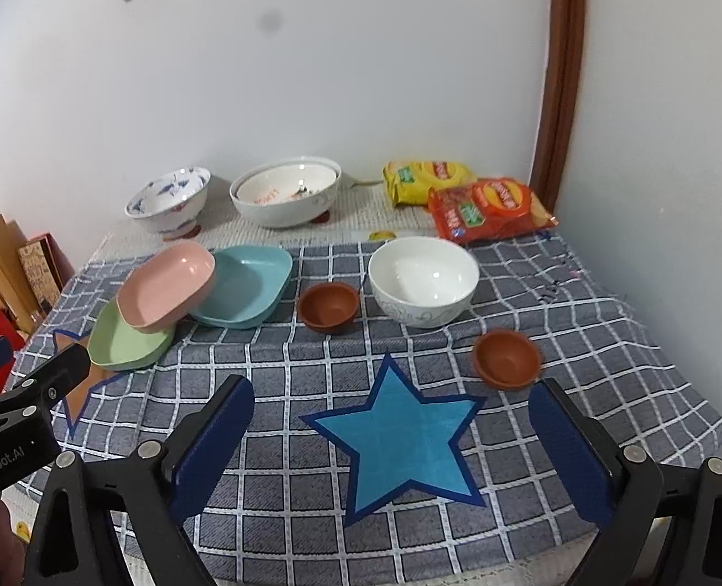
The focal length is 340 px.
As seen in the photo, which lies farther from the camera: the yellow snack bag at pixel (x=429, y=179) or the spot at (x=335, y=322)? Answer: yellow snack bag at pixel (x=429, y=179)
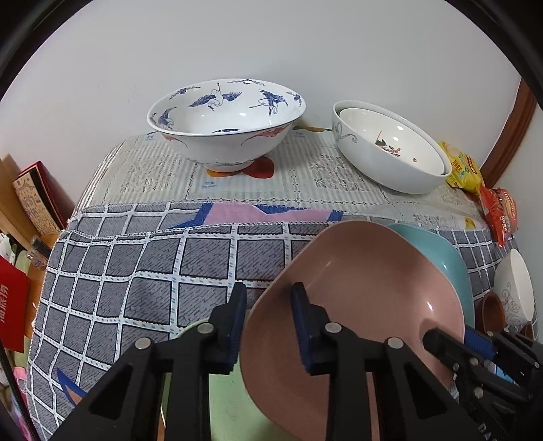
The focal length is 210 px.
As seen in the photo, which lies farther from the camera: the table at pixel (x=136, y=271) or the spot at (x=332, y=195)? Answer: spot at (x=332, y=195)
